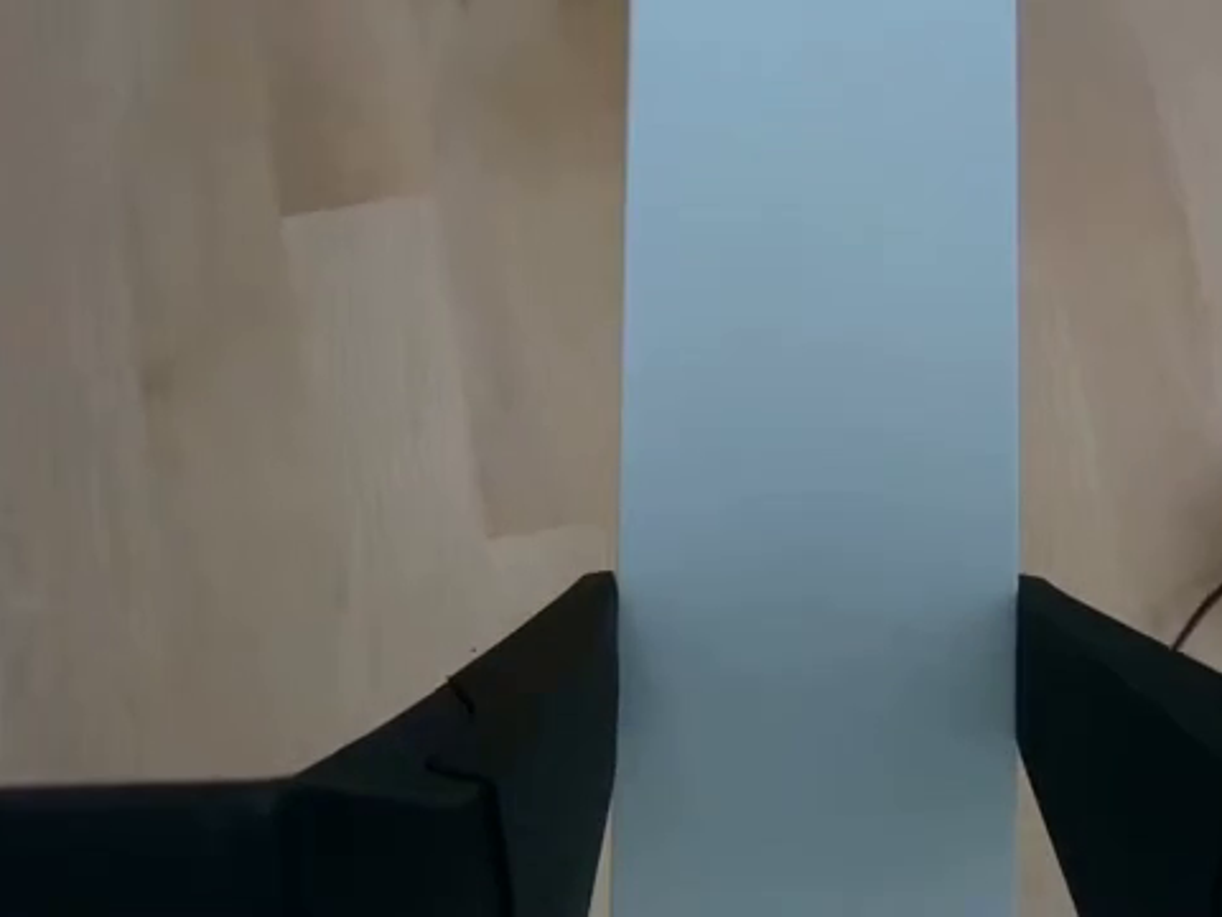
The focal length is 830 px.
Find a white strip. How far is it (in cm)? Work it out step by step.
Position in the image: (818, 556)
Opposite edges: (625, 455), (1014, 461)
Size in pixels = sqrt((1014 - 625)^2 + (461 - 455)^2) = 389 px
Actual size ≈ 4.9 cm
Distance = focal length * actual size / size in pixels = 830 * 4.9 / 389 = 10.5 cm
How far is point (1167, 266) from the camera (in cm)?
25.4
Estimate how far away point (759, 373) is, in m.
0.10
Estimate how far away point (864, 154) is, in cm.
10.5
